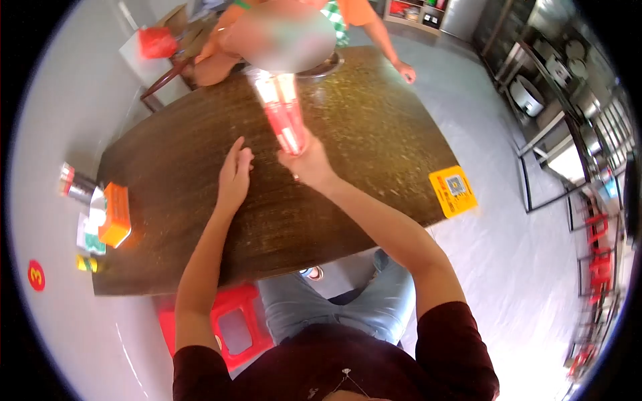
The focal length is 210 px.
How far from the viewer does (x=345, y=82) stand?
0.468 metres

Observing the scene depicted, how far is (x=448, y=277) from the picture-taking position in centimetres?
25.0

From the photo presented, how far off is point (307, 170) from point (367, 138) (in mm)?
167

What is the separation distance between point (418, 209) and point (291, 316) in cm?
45.2

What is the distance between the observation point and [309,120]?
432mm

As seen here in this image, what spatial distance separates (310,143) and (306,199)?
106 millimetres

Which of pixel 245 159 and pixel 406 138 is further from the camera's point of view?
pixel 406 138

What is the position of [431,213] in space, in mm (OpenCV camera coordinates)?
(204, 28, 362)

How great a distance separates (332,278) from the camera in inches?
39.34

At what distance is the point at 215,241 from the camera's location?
0.305 m

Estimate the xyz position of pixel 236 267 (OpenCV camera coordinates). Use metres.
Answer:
(-0.170, 0.129, 0.347)

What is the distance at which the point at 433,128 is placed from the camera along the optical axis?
0.426 meters

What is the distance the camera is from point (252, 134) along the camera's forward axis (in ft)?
1.419

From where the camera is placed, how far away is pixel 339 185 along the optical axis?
33.1cm

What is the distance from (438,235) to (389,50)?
41.27 inches

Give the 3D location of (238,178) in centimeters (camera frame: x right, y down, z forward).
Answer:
(-15.3, -3.5, 33.5)

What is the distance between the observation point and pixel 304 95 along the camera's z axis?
456 millimetres

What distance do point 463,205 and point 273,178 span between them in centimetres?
39.5

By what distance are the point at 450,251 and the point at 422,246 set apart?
100.3 cm
